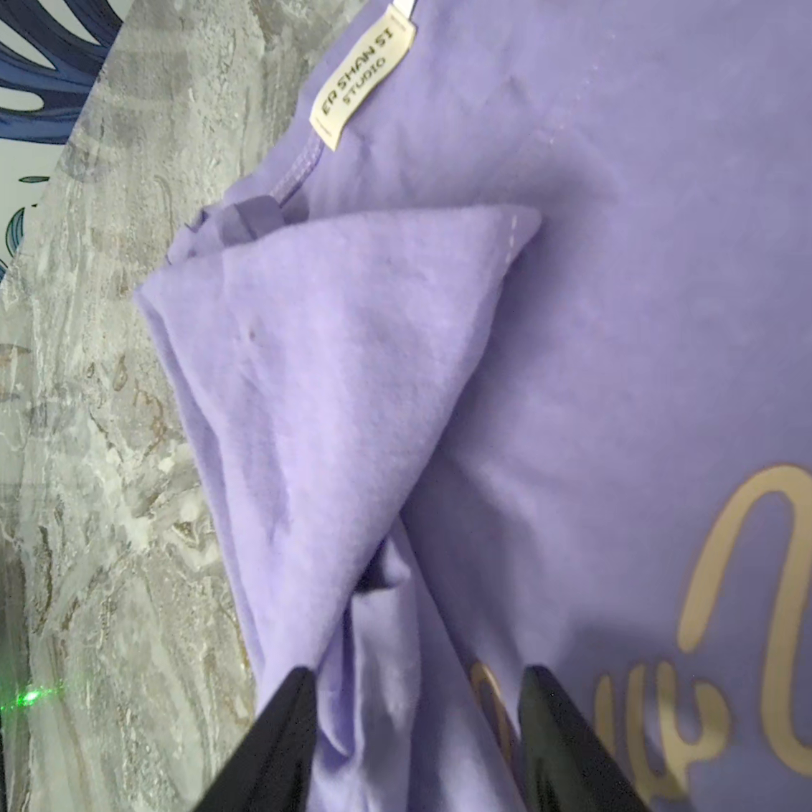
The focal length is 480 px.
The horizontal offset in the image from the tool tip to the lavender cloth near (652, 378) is 4 centimetres to the right.
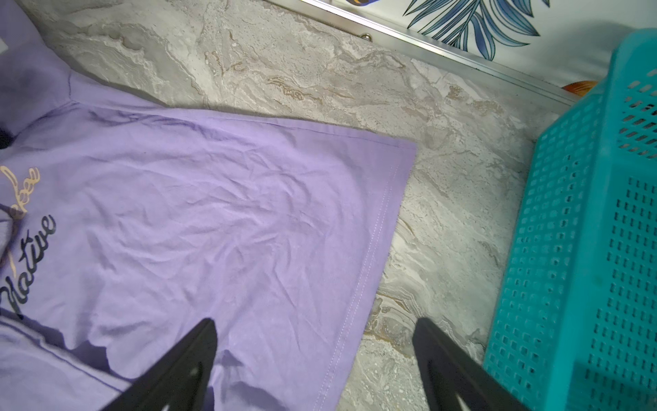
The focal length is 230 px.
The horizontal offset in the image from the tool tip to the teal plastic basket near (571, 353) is 17 centimetres to the right.
